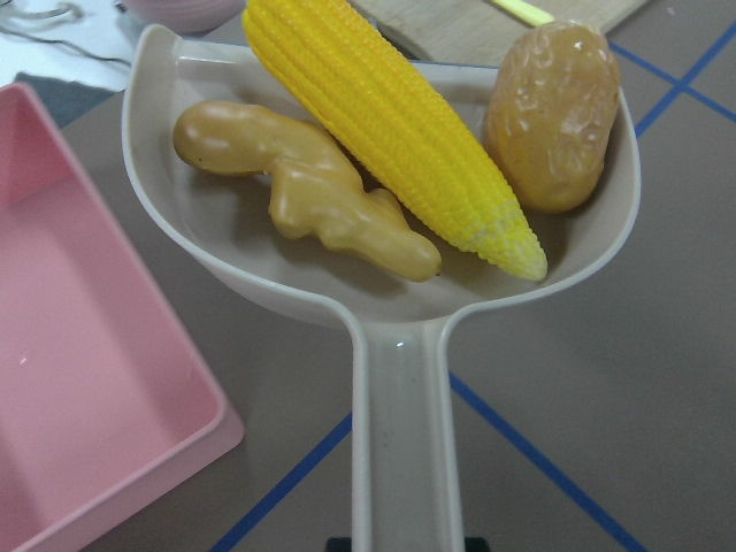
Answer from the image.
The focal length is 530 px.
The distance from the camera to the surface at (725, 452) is 39.2 cm.
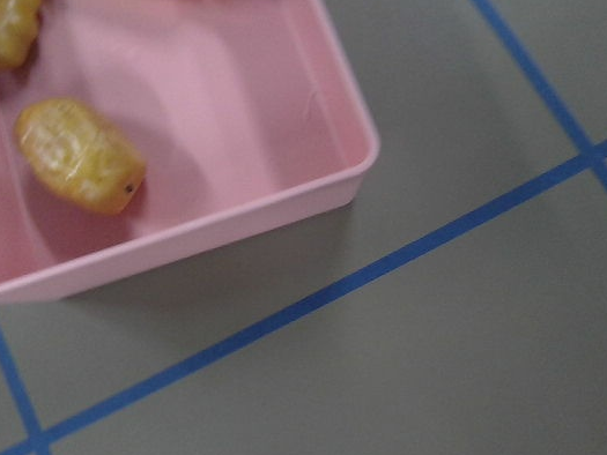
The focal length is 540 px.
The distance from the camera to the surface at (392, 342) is 33.1 cm.
